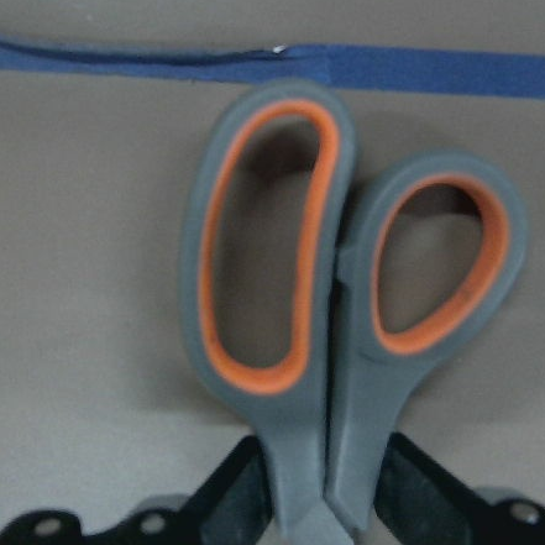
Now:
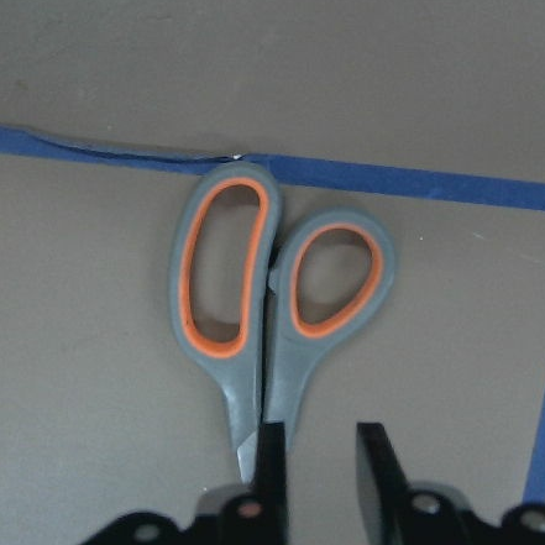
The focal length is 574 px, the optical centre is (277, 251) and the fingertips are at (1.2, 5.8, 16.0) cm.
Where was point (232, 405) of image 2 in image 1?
[281, 465]
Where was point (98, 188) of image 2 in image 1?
[77, 112]
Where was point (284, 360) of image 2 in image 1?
[362, 390]
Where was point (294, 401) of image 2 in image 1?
[377, 453]
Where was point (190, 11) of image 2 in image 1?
out of view
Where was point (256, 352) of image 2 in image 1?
[318, 382]
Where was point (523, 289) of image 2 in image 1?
out of view
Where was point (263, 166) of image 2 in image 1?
[321, 67]
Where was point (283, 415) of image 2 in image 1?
[359, 479]
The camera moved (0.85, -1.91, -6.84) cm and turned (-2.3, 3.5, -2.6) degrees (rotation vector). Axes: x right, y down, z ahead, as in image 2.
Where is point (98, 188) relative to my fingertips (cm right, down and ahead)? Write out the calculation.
In image 1: (77, 112)
Lens distortion: small
With the camera's turn undone = (77, 112) rotated by (2.3, -3.5, 2.6) degrees = (42, 74)
Parallax in y = 74 - 188 = -114 px
Pixels from centre = 74 - 251 = -177 px
Depth = (focal length * move down - pixels from centre * move ahead) / parallax = (574 * (-1.91) - (-177) * (-6.84)) / (-114) = (-1096.34 - 1210.68) / (-114) = -2307.02 / (-114) = 20.2 cm
Right of the camera = (x - centre x) * depth / focal length = (98 - 277) * 20.2 / 574 = -6.3 cm
Down from the camera = (y - centre y) * depth / focal length = (188 - 251) * 20.2 / 574 = -2.2 cm
Offset = (right, down, depth) - fingertips = (-6.3, -2.2, 20.2) - (1.2, 5.8, 16.0) = (-7.5, -8.0, 4.2) cm
Would the fingertips close on that exact spot? no
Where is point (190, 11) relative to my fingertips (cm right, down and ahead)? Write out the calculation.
In image 1: out of view, so can't triangulate
Estimated depth ≈ 19.1 cm
Right of the camera = (x - centre x) * depth / focal length = (190 - 277) * 19.1 / 574 = -2.9 cm
Down from the camera = (y - centre y) * depth / focal length = (11 - 251) * 19.1 / 574 = -8.0 cm
Offset = (right, down, depth) - fingertips = (-2.9, -8.0, 19.1) - (1.2, 5.8, 16.0) = (-4.1, -13.8, 3.1) cm
Would the fingertips close on that exact spot? no
